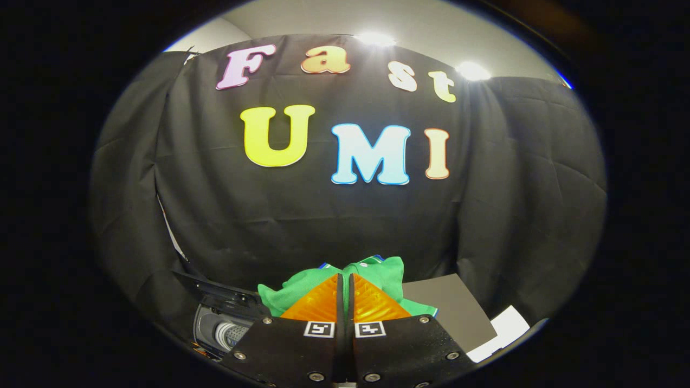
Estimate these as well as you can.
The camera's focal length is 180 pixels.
[INFO] measured depth of the grey desk at [459, 313]: 24.0cm
[INFO] pixel [290, 250] distance from lens: 82.5cm
[INFO] pixel [264, 153] depth (from camera): 69.3cm
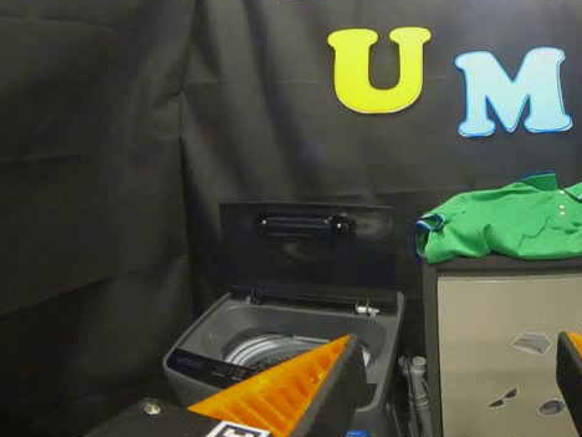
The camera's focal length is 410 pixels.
[INFO] measured depth of the lid at [307, 248]: 77.3cm
[INFO] the green shirt at [556, 219] distance from lens: 45.2cm
[INFO] pixel [411, 151] depth (from camera): 117.1cm
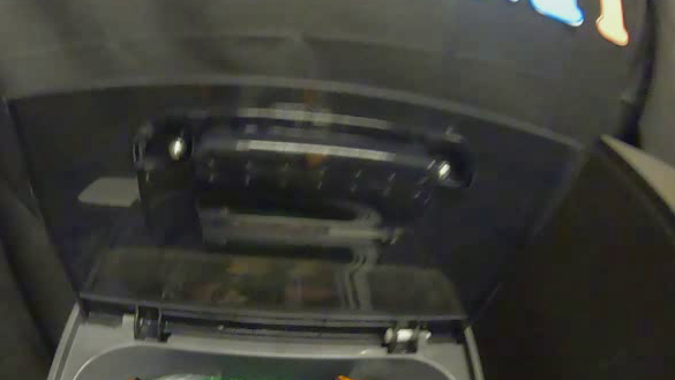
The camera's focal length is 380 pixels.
[INFO] measured depth of the washing machine at [262, 356]: 28.4cm
[INFO] pixel [454, 81] distance from lens: 73.7cm
[INFO] pixel [49, 270] depth (from camera): 56.9cm
